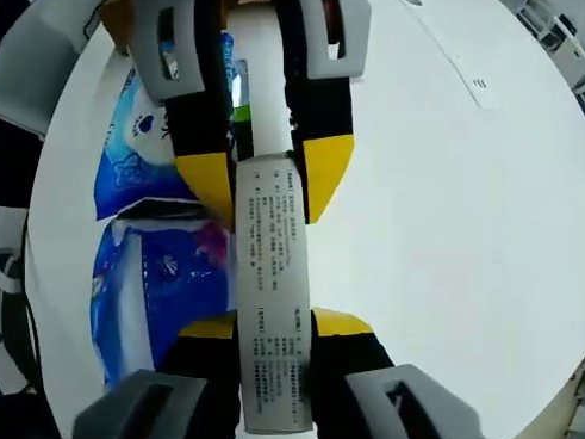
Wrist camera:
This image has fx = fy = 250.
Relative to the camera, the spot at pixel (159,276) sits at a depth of 0.117 m.
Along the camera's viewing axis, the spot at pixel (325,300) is 0.168 m out.
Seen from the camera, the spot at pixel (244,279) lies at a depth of 0.095 m.
